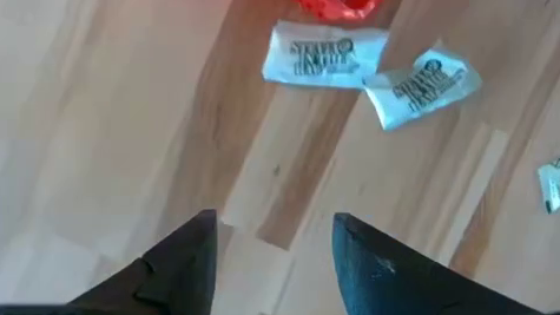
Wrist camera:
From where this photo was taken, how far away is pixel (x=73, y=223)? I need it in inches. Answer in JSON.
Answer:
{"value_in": 8.5}
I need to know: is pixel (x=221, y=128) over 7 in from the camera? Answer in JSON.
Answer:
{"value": true}
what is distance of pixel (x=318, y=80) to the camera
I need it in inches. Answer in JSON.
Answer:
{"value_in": 8.6}
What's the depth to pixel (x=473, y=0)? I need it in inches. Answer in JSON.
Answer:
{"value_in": 8.8}
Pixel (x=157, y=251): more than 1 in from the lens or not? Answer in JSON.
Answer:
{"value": true}
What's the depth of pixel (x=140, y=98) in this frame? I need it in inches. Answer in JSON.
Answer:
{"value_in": 8.5}
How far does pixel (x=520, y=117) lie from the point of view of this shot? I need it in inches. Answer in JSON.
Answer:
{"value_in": 8.9}
